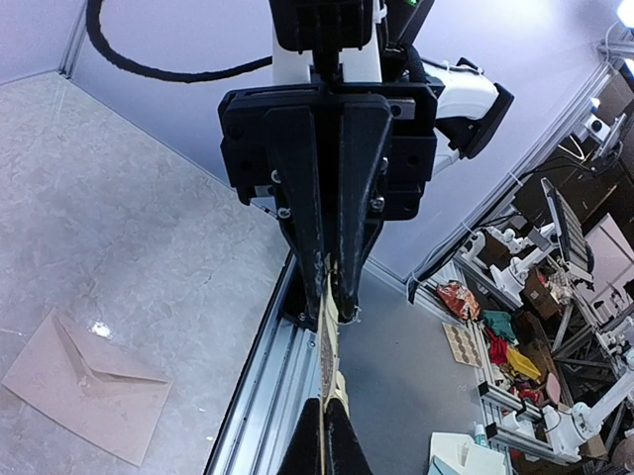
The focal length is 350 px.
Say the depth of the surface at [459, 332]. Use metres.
approx. 0.809 metres

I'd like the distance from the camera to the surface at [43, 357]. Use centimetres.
approx. 26.5 centimetres

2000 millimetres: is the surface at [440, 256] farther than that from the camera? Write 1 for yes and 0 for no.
0

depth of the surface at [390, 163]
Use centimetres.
approx. 15.8 centimetres

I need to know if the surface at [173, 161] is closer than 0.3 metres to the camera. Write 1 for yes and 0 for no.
0

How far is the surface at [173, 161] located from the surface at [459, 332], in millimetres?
approx. 764 millimetres

